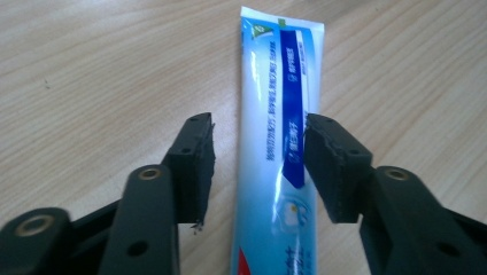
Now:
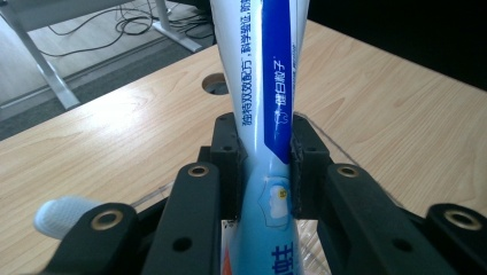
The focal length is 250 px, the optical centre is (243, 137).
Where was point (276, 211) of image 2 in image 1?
moved
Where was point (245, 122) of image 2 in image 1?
moved
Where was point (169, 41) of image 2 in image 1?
out of view
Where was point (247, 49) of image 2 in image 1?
moved
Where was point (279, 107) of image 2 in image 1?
moved
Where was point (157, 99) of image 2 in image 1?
out of view
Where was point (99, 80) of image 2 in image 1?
out of view
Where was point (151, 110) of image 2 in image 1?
out of view
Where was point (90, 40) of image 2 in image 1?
out of view
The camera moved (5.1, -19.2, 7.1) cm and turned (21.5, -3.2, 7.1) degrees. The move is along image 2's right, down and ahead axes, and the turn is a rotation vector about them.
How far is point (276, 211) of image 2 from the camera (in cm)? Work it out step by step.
Same point in image 1: it moved, so can't triangulate
Depth ≈ 8.3 cm
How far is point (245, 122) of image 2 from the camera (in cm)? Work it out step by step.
Same point in image 1: it moved, so can't triangulate
Depth ≈ 8.9 cm
